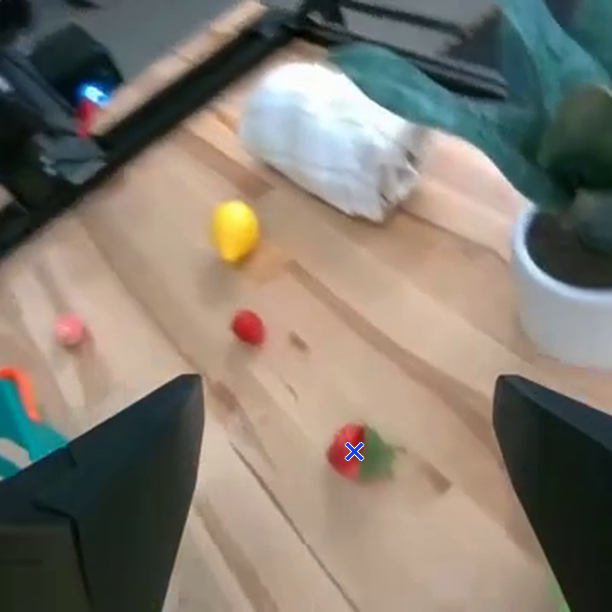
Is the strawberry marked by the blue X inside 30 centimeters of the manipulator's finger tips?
yes
